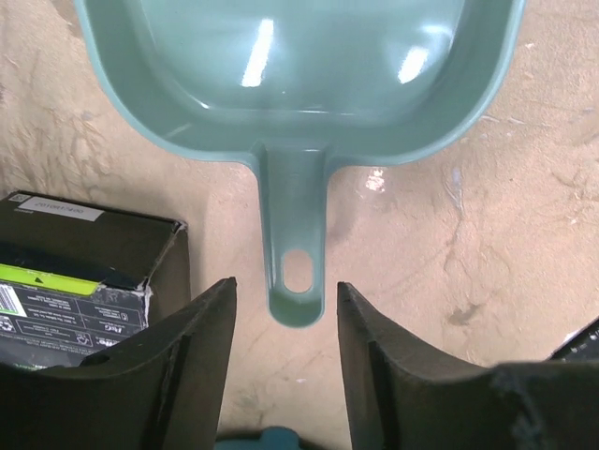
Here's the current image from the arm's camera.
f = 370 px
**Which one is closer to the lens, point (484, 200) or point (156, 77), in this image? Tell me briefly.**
It looks like point (156, 77) is nearer.

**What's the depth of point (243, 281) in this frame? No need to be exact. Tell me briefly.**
About 0.22 m.

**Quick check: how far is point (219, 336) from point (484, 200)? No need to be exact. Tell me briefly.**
Looks like 0.13 m.

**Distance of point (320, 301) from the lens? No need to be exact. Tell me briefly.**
Point (320, 301) sits about 0.17 m away.

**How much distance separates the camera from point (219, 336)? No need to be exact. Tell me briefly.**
I'd estimate 0.12 m.

